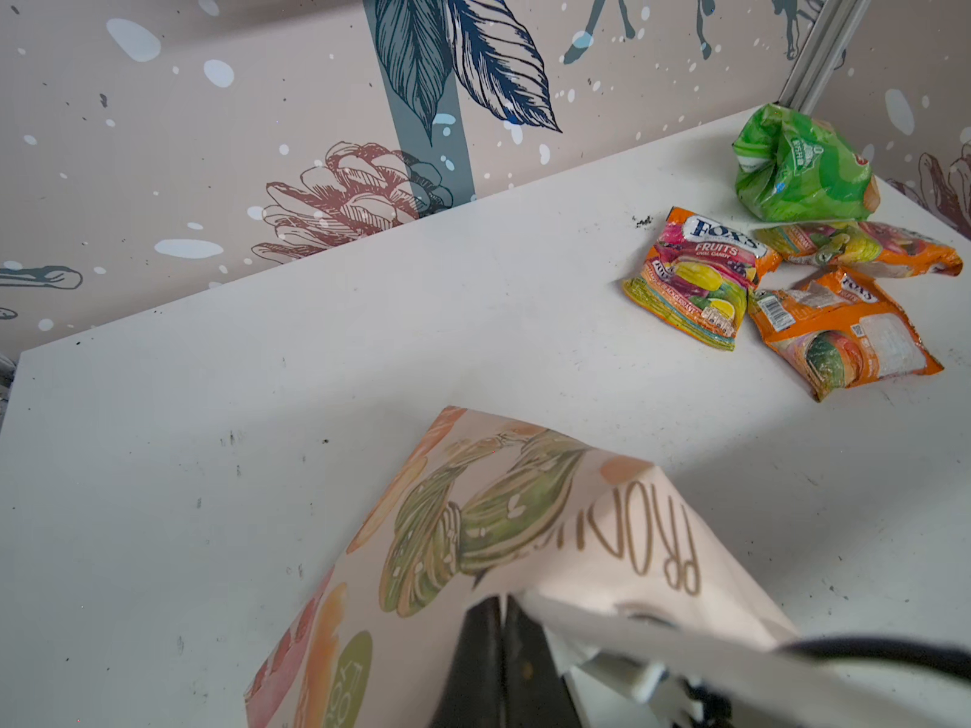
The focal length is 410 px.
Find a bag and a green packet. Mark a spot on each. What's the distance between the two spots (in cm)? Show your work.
Bag: at (704, 264), depth ~ 45.3 cm
Green packet: at (805, 178), depth ~ 47.0 cm
Difference across the image ~ 15.8 cm
Depth difference = 47.0 - 45.3 = 1.7 cm
Distance = sqrt(difference across the image**2 + depth difference**2) = sqrt(15.8**2 + 1.7**2) = 15.9 cm
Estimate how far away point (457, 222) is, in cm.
56.6
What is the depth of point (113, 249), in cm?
46.6
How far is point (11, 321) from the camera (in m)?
0.473
